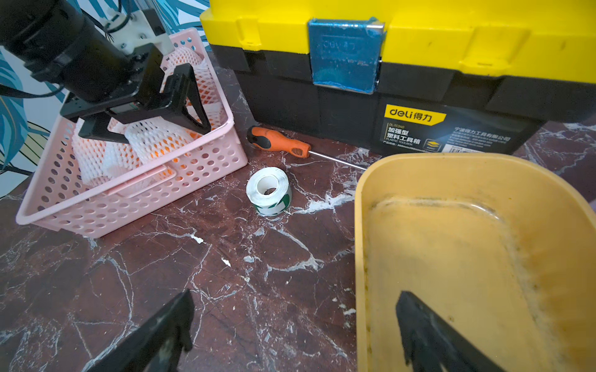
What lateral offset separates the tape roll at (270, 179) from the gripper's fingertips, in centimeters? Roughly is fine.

3 cm left

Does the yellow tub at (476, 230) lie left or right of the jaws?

right

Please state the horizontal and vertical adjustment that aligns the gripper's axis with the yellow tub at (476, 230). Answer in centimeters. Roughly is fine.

19 cm right and 5 cm down

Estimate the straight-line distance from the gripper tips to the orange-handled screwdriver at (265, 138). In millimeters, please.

240 mm

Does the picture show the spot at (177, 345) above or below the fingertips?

below

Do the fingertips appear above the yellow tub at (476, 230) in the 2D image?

no

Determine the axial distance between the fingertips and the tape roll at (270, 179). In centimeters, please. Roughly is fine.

18 cm

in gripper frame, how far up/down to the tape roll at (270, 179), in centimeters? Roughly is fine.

3 cm down

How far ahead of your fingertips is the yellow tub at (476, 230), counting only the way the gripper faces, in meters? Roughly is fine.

0.11 m

